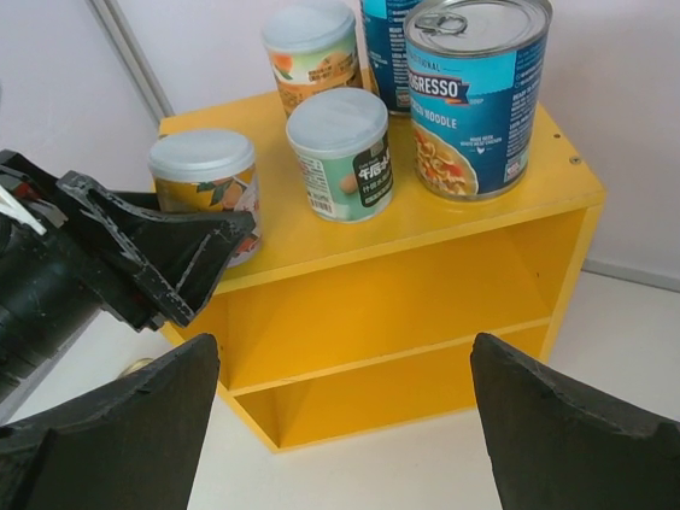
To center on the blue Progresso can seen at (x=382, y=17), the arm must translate right.
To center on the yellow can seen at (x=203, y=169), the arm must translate left.
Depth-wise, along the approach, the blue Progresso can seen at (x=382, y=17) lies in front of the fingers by thirty centimetres.
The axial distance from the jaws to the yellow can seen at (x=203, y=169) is fifteen centimetres.
